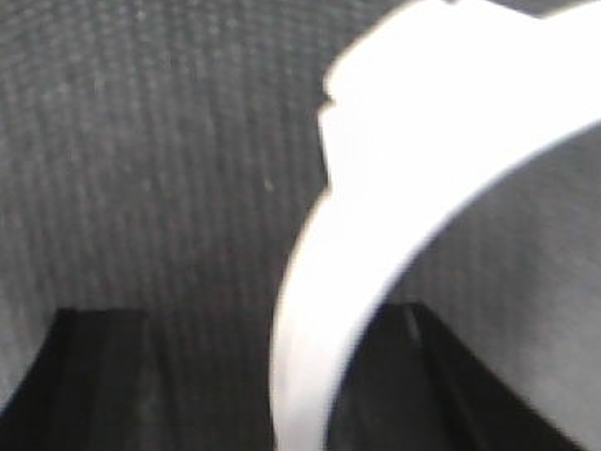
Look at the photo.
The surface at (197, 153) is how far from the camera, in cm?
~11.8cm
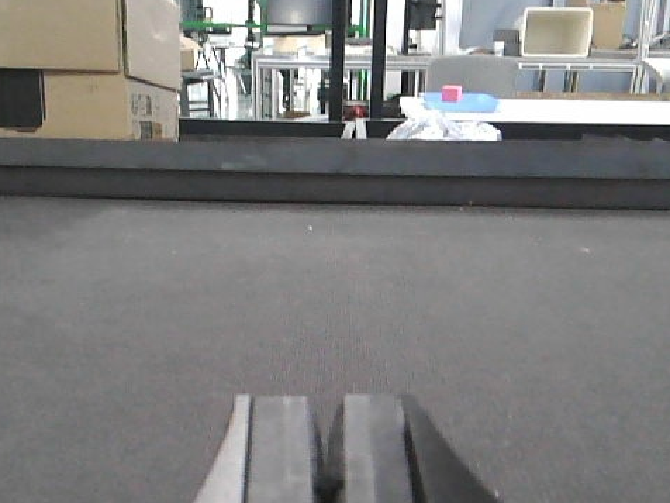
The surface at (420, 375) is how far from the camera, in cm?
~48.2cm
